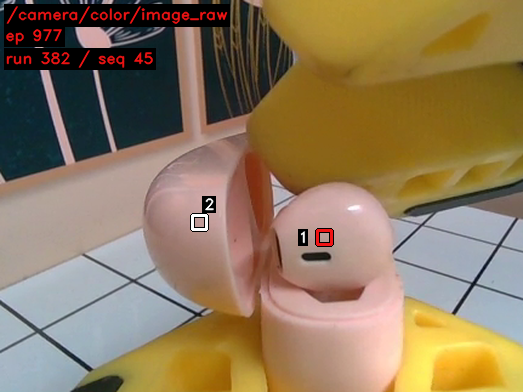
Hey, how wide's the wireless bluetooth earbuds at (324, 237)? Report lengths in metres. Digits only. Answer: 0.017
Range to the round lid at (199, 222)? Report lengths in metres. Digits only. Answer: 0.072
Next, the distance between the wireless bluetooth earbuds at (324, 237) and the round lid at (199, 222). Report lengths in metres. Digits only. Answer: 0.019
